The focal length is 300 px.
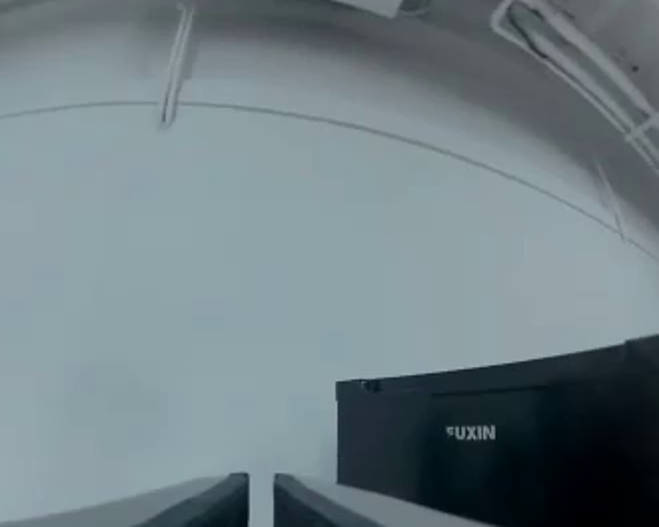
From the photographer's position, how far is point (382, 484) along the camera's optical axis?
12.35 inches

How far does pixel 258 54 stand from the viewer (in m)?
1.207

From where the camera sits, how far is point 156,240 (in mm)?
705

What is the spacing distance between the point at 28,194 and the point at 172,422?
0.807 metres

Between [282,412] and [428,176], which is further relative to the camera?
[428,176]

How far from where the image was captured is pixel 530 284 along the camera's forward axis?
3.765 feet

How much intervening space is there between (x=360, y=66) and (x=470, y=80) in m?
0.859

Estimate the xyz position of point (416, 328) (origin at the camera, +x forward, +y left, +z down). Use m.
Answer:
(0.860, -0.252, 0.178)

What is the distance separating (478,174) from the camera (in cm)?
131.5

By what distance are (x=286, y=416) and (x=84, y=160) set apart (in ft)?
3.132

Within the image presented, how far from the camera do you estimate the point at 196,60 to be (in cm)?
108.4

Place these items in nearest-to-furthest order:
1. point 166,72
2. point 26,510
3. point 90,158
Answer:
point 26,510
point 90,158
point 166,72

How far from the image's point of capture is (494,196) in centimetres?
129.1

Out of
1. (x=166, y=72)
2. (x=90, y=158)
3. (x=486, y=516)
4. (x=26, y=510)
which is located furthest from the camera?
(x=166, y=72)

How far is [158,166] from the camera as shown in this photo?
0.807 meters

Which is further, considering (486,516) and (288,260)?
(288,260)

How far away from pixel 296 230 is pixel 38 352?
29.41 inches

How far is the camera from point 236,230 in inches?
31.26

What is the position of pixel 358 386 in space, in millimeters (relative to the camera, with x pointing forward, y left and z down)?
(395, -44, 166)

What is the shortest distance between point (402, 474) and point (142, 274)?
691 millimetres

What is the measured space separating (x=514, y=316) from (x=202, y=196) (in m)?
1.102

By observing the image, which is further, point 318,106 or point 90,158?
point 318,106

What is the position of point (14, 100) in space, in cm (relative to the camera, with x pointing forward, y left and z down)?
(76.4, 116.5, -74.0)
